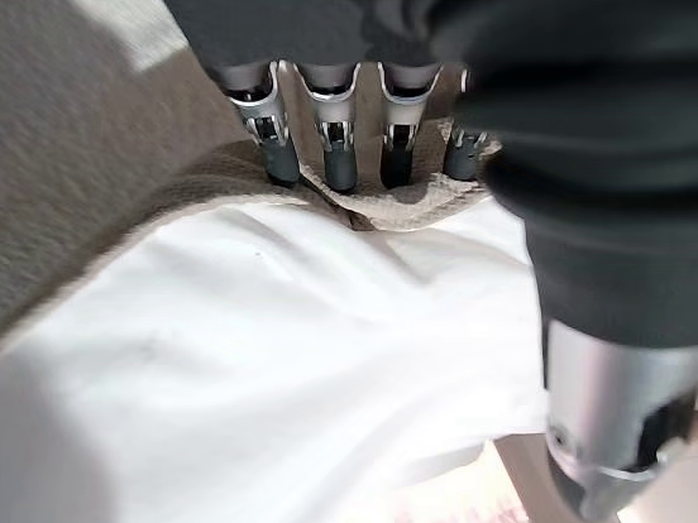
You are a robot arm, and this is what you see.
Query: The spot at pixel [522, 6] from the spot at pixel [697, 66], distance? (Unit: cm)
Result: 2.1
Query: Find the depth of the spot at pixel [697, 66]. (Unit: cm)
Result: 4.7
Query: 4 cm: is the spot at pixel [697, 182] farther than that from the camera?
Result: Yes
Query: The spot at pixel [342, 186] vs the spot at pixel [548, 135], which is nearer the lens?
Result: spot at pixel [548, 135]
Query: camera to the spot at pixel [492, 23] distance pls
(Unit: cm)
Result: 5.8
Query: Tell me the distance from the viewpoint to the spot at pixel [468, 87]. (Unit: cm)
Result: 7.1
